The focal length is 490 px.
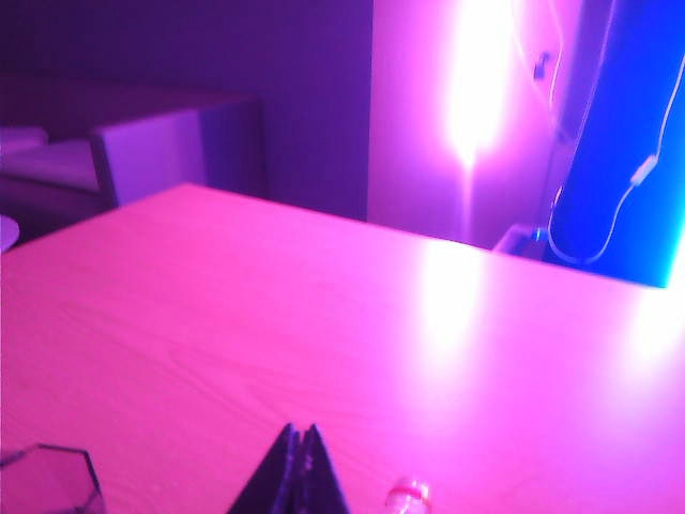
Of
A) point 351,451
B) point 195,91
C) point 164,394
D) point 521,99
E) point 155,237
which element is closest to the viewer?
point 351,451

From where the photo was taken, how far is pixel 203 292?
0.643 m

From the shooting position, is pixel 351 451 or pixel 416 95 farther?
pixel 416 95

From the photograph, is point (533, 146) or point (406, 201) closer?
point (533, 146)

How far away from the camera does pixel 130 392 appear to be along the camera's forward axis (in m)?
0.481

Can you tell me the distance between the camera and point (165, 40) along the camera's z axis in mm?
2158

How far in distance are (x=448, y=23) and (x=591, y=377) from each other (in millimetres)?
975

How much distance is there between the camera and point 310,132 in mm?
2003

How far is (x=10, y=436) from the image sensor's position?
430 mm

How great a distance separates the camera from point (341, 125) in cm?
191.8

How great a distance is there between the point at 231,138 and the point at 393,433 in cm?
176.0

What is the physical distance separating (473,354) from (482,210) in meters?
0.875

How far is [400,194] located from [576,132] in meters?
0.496

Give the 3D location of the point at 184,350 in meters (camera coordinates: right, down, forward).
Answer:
(-0.181, 0.105, 0.538)

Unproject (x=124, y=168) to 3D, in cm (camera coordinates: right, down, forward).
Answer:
(-72.3, -28.0, 157.9)

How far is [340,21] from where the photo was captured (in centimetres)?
174.9

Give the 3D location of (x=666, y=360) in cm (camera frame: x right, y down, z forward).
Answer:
(34.0, 11.2, 52.3)

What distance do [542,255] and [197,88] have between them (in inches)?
66.96

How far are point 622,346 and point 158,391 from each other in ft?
1.630

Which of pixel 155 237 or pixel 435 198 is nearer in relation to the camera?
pixel 155 237

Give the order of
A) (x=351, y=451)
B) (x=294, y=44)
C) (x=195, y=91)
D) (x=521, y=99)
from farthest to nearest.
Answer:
(x=195, y=91) → (x=294, y=44) → (x=521, y=99) → (x=351, y=451)

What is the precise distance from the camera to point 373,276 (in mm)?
680

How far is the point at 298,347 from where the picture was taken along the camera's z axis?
541 millimetres
